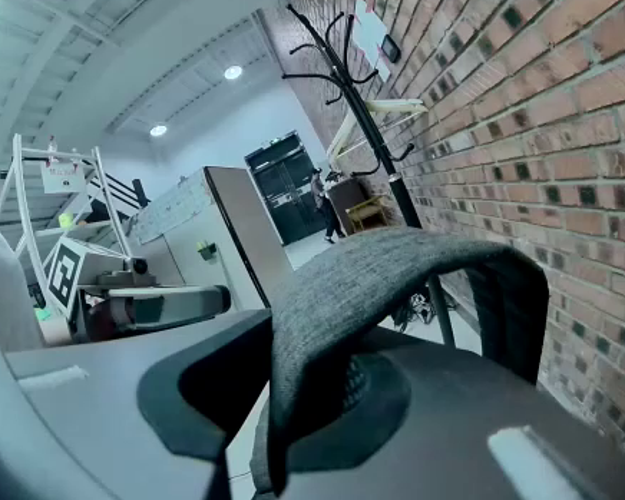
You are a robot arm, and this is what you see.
The camera's distance to the spot at pixel <125, 194> comes out to 3.62 m.
Of the spot at pixel <95, 282> and the spot at pixel <242, 131>, nearest the camera position is the spot at pixel <95, 282>.
The Euclidean distance from the spot at pixel <281, 275> to the spot at pixel <205, 103> measures 5.45 m.
Of the spot at pixel <346, 201> and the spot at pixel <205, 103>, the more distant from the viewpoint is the spot at pixel <205, 103>.
The spot at pixel <247, 261> lies at roughly 2.21 m from the camera.
The camera depth at the spot at pixel <281, 275> is 2.75 m.
